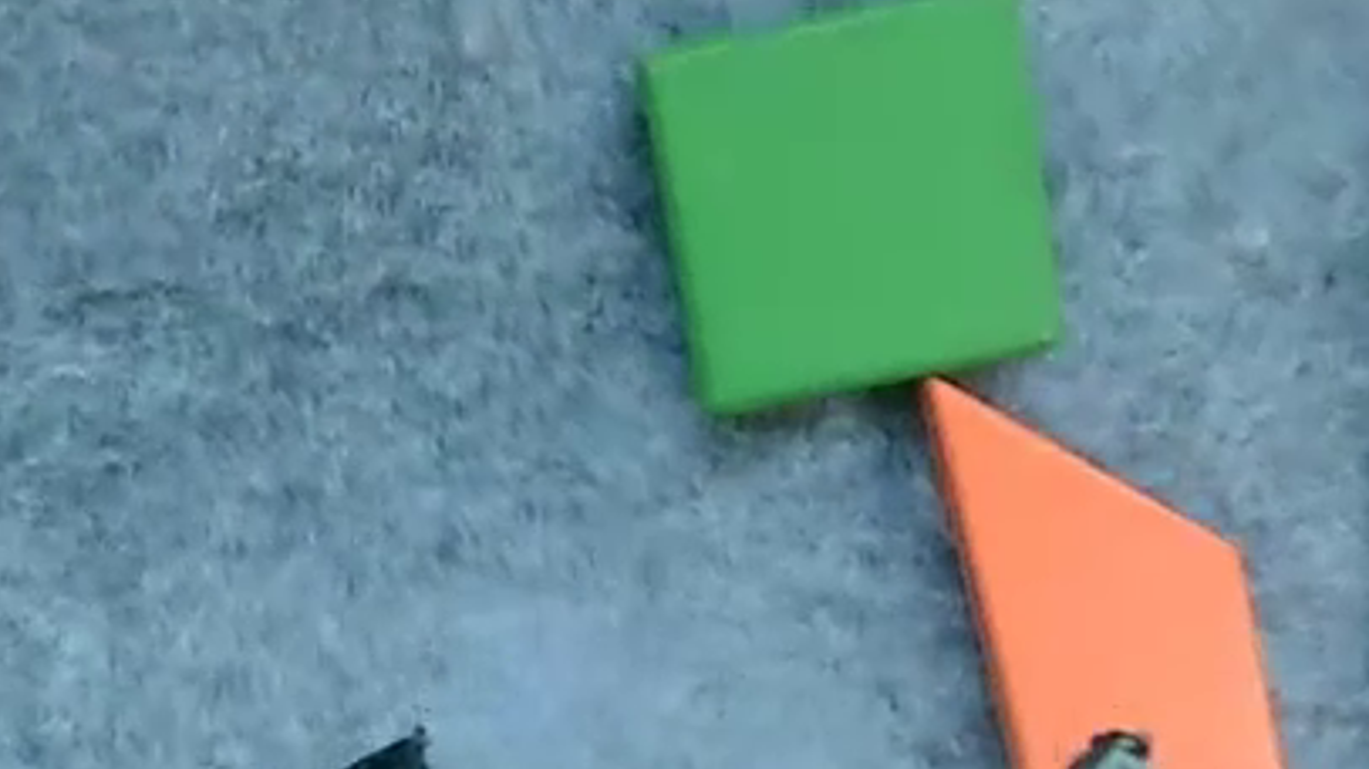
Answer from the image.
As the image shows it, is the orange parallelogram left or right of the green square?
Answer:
Right
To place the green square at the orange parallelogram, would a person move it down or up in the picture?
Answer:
Down
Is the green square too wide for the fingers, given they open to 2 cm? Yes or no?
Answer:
Yes
